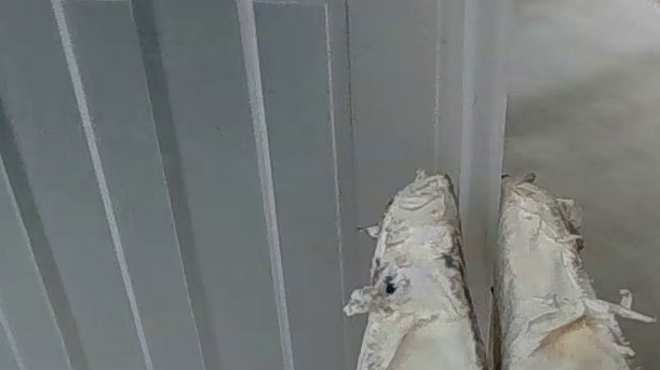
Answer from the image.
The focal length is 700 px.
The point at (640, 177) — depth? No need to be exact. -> Roughly 910 millimetres
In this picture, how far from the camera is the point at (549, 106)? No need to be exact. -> Roughly 1028 millimetres
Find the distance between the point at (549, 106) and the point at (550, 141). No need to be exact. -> Roughly 77 millimetres
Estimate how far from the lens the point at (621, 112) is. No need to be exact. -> Roughly 999 millimetres
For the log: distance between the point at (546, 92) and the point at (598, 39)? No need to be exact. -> Roughly 163 millimetres
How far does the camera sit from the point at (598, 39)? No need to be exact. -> Roughly 1121 millimetres
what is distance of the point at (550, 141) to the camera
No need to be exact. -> Roughly 978 millimetres
